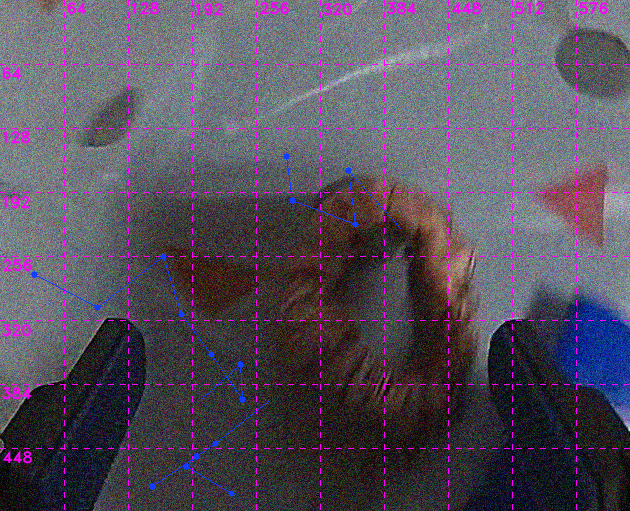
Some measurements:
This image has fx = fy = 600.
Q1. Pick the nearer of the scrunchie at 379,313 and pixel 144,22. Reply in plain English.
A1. The scrunchie at 379,313 is in front.

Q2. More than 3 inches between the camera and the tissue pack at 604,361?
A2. yes

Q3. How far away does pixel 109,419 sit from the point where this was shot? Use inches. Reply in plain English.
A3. It's 3.9 inches away.

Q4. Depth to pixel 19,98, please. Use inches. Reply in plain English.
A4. 9.1 inches, roughly.

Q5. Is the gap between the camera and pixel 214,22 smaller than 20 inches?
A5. yes

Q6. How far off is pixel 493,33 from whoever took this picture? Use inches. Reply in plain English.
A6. About 8.0 inches from the camera.

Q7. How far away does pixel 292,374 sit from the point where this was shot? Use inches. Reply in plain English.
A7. About 7.3 inches.

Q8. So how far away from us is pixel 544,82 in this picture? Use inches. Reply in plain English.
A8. I'd estimate 7.8 inches.

